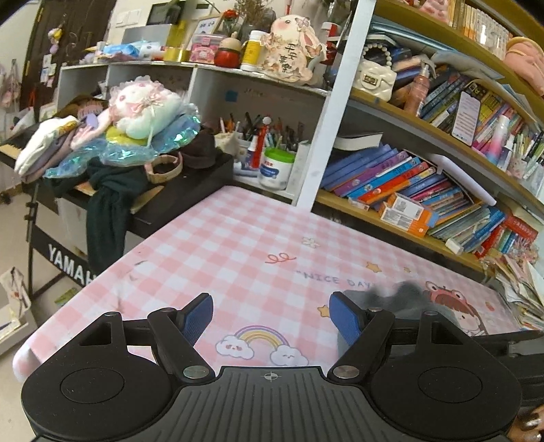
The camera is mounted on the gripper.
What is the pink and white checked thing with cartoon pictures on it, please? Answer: It is a tablecloth covering the table.
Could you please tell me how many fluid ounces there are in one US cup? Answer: There are 8 US fluid ounces in one US cup.
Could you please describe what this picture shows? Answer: A black gripper reaches over a table with a pink checked cloth in a cluttered room, with shelves full of books, pens and other items behind it.
How much distance separates the camera from the cartoon rainbow @ (260,334)? Answer: It's about 275 mm away.
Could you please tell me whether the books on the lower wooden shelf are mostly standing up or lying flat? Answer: Mostly standing up, leaning
The point at (72,103) vs the point at (262,114), which is nearer the lens? Answer: Closer: the point at (72,103)
